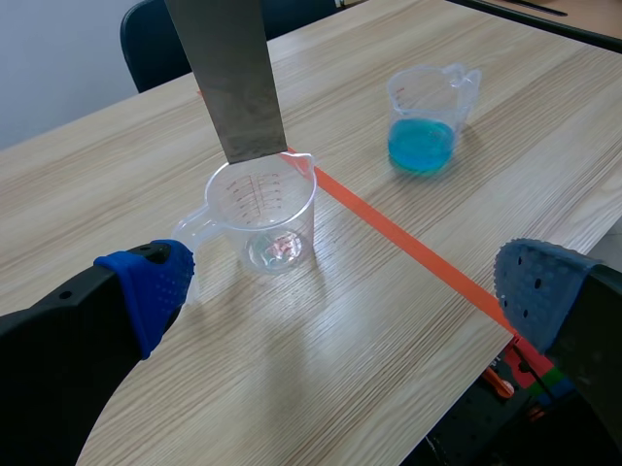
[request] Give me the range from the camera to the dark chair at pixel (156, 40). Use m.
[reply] 0.638 metres
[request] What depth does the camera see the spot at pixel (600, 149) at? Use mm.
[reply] 457 millimetres
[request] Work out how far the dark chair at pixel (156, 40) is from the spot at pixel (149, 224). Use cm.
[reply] 40.0 centimetres
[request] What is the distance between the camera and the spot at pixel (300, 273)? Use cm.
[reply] 36.6 centimetres
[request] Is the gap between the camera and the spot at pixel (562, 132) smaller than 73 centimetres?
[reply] yep
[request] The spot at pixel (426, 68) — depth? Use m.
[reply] 0.421 metres
